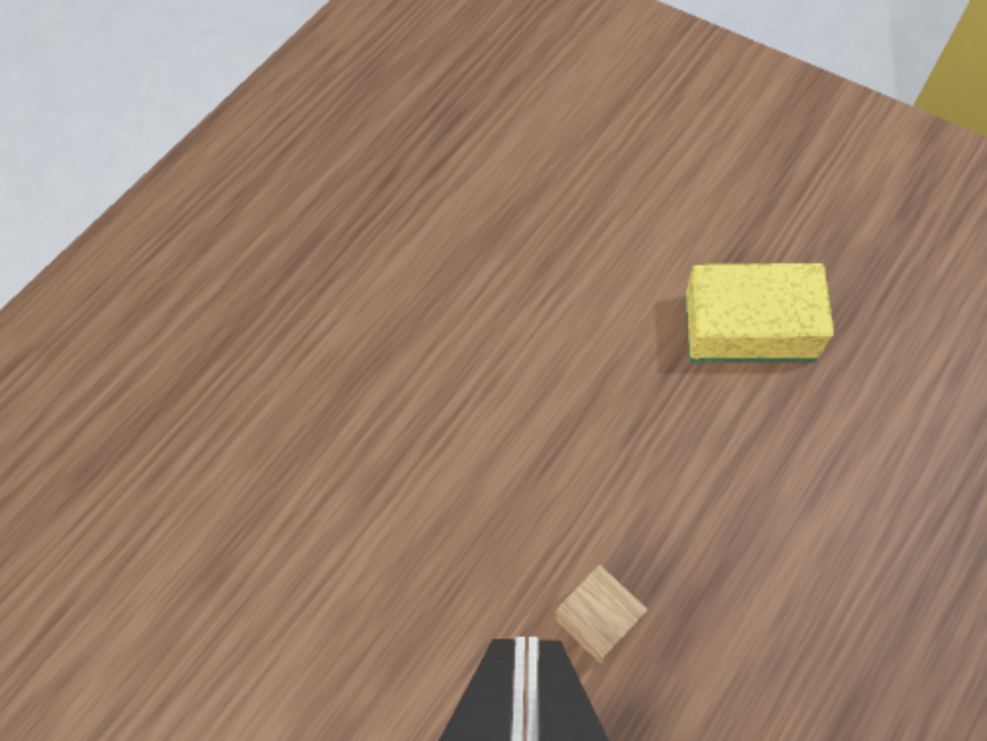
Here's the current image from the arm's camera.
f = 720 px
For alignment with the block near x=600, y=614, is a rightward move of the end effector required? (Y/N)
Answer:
Y
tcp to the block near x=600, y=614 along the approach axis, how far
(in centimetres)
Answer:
about 25cm
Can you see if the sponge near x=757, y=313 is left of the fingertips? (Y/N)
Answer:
N
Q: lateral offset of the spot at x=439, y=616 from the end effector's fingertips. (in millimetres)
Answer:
left 57mm
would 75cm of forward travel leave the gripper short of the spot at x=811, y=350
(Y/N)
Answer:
N
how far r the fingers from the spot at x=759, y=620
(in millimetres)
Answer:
about 345mm
